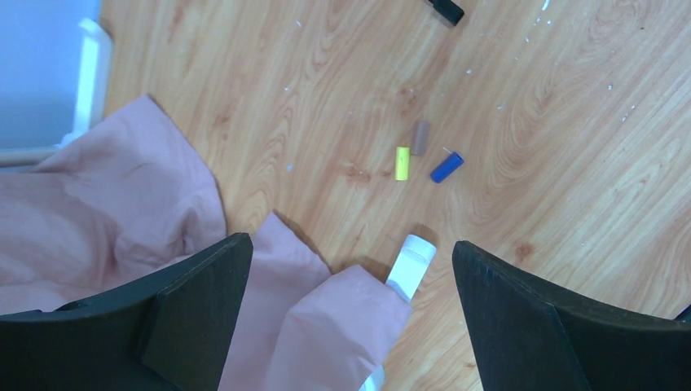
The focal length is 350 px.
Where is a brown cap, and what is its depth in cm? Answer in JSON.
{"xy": [420, 133], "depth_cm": 31.5}
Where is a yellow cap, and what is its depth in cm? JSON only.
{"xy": [402, 151], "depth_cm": 32.4}
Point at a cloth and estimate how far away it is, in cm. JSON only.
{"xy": [111, 212], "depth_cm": 48.0}
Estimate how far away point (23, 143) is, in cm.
47.2
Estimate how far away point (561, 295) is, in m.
0.09
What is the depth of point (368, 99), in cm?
33.6
